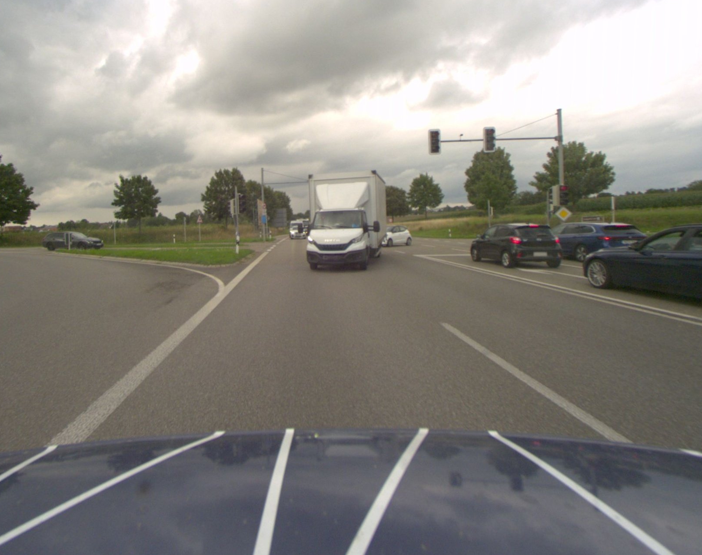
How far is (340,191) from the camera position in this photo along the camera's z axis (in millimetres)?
15240

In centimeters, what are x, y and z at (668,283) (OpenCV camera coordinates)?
(554, 4, 810)

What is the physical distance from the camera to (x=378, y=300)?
29.5 feet

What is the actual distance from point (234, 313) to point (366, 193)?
8871 millimetres

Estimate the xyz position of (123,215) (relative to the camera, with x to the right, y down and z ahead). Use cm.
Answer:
(-2880, -764, 4547)

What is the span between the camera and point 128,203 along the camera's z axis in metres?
47.0

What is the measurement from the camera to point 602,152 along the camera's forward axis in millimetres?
51979

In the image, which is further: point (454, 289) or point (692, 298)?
point (454, 289)

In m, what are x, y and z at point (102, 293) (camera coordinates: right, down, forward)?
(-6.69, 0.46, 9.83)

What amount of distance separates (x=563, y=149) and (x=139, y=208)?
53661 mm

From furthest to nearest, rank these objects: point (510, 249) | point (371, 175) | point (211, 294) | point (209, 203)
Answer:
1. point (209, 203)
2. point (371, 175)
3. point (510, 249)
4. point (211, 294)

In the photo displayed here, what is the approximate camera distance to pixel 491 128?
21996 millimetres

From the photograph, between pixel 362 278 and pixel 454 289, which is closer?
pixel 454 289

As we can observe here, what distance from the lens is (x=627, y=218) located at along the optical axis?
1763 inches

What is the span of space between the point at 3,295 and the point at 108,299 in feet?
11.5

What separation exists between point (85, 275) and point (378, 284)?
1065 centimetres

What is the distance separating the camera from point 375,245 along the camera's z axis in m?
15.7

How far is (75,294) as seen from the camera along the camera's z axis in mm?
9644

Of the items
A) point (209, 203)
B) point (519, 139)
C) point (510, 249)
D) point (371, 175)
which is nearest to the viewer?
point (510, 249)

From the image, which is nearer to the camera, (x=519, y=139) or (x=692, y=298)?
(x=692, y=298)

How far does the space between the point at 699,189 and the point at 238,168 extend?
2578 inches

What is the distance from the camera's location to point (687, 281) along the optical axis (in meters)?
7.75

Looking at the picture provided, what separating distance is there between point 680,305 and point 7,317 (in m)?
13.2
